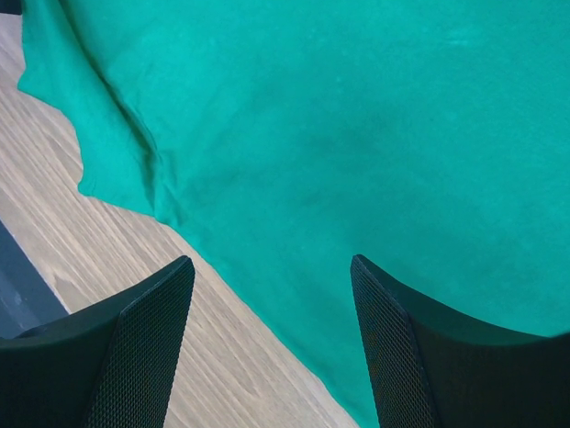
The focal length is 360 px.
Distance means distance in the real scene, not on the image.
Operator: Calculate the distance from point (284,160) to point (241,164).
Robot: 3.1 centimetres
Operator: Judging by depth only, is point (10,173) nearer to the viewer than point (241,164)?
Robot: no
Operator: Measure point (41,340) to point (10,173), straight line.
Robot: 34.4 centimetres
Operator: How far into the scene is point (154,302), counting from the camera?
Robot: 10.7 centimetres
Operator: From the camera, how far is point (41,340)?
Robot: 6.7 centimetres
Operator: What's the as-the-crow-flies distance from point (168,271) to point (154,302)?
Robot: 2.0 centimetres
